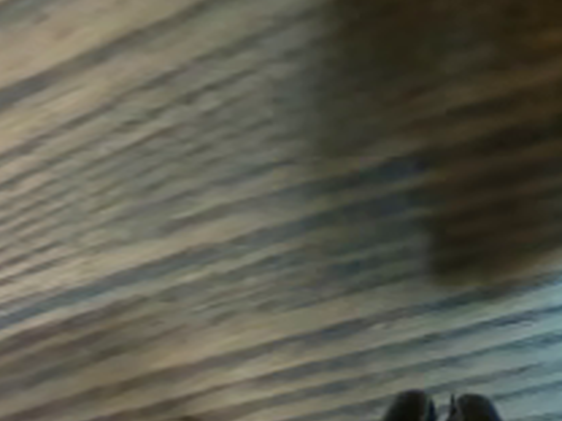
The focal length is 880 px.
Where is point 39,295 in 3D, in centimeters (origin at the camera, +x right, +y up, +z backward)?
(-3.4, -1.2, -13.5)

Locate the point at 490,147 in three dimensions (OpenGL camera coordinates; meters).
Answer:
(0.024, 0.007, -0.097)

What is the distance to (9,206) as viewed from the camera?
0.420 ft

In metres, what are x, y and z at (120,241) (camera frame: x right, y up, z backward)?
(-0.021, -0.004, -0.124)

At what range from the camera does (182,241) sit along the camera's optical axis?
0.394 ft

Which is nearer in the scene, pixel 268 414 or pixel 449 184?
pixel 449 184

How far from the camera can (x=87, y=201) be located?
0.122 meters

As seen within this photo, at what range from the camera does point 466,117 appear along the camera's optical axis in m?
0.096

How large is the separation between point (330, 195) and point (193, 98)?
2.0 cm

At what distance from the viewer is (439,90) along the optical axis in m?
0.096

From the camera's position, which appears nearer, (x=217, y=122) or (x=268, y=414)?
(x=217, y=122)

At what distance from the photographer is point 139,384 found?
13.7 cm

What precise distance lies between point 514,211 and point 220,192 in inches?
1.46

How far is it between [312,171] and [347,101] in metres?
0.011

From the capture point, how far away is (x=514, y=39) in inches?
3.52

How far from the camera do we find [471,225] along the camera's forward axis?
10.3cm

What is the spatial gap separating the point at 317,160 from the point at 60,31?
0.035 m

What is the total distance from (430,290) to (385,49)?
3.2cm

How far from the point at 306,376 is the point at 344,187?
0.102 feet

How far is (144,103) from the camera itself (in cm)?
11.1
